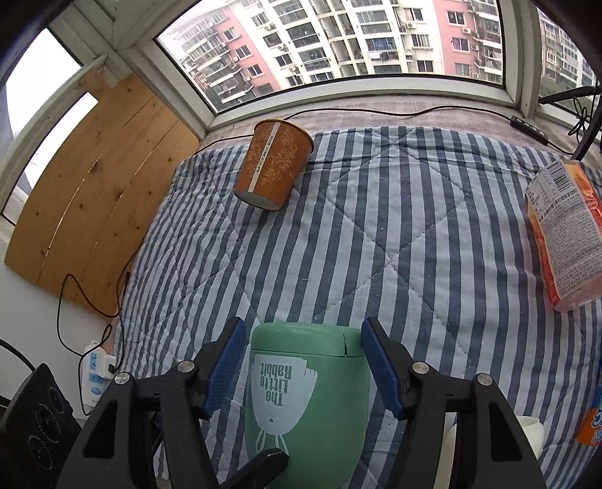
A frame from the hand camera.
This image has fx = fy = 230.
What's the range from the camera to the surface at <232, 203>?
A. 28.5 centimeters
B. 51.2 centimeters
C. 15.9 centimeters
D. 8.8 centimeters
A
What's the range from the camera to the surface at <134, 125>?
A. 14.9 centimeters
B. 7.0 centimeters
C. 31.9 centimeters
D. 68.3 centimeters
C
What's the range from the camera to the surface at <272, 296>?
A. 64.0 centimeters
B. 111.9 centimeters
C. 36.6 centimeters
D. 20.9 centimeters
D
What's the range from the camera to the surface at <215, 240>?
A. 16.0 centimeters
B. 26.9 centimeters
B
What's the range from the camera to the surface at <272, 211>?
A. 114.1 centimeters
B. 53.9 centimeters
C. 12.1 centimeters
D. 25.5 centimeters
D
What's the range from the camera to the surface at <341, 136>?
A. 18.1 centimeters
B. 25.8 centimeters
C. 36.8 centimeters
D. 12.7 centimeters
B
